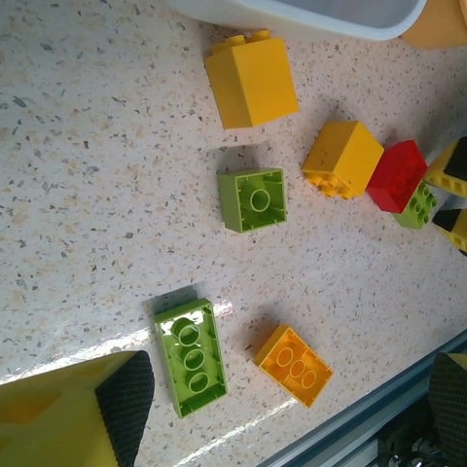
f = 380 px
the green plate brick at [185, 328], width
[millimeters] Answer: 31 mm
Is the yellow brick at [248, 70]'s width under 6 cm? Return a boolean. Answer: True
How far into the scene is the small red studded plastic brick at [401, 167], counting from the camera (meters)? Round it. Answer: Close to 0.28 m.
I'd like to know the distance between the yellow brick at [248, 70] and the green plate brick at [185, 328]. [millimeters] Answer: Around 139 mm, point to point.
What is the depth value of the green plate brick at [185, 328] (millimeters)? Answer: 209 mm or so.
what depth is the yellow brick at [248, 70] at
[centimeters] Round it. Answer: Its depth is about 18 cm.
